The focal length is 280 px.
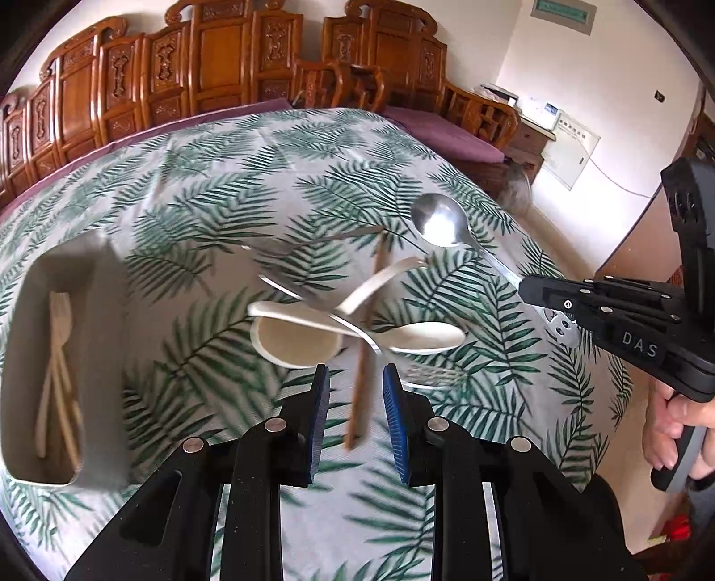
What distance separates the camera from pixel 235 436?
0.471ft

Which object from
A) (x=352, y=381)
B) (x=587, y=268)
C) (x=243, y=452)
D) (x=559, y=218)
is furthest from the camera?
(x=559, y=218)

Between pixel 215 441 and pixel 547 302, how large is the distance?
0.736ft

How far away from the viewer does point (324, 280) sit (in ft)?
0.75

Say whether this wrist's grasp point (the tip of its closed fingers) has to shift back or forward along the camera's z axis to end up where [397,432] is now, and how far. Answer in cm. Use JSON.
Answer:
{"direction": "back", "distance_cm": 5.1}

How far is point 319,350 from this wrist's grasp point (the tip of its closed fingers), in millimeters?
47

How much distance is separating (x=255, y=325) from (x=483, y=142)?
1231 millimetres

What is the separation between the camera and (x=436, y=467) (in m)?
0.06

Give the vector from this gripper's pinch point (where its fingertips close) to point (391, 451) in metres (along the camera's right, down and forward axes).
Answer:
(0.022, 0.058, 0.025)

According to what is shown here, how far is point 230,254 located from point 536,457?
0.26 m

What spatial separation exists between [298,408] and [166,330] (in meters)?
0.15

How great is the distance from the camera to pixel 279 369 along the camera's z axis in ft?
0.58

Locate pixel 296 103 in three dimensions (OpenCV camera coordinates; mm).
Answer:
(-244, -802, 863)

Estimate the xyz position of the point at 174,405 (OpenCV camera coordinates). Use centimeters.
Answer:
(-12.2, 6.7, 14.5)

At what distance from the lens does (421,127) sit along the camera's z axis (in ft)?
2.75

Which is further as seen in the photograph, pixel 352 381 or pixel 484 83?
pixel 484 83

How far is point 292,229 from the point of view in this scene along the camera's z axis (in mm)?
260

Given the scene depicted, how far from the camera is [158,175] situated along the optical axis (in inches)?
11.57

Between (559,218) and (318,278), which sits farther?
(559,218)

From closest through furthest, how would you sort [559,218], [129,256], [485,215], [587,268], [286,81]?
[129,256], [485,215], [286,81], [587,268], [559,218]

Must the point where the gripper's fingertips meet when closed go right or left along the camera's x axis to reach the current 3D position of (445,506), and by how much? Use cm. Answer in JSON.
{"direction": "right", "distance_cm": 2.0}

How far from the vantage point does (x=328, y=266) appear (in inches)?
9.41

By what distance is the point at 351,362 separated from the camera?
0.620 feet

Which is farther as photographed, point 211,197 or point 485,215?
point 485,215

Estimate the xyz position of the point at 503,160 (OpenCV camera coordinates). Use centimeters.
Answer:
(62.0, -60.8, 93.1)

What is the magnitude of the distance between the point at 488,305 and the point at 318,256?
0.551 feet

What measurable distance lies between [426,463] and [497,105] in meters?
1.40
